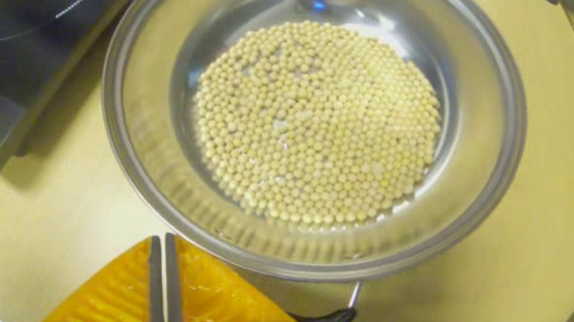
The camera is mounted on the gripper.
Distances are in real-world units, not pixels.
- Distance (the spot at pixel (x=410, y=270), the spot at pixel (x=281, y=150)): 5.3 inches.
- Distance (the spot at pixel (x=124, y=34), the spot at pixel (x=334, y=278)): 7.8 inches.
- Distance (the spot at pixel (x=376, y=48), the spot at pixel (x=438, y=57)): 2.2 inches.
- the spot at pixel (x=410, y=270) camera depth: 8.2 inches.
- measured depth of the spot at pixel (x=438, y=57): 9.9 inches.
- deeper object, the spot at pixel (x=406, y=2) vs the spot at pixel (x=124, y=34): The spot at pixel (x=406, y=2).
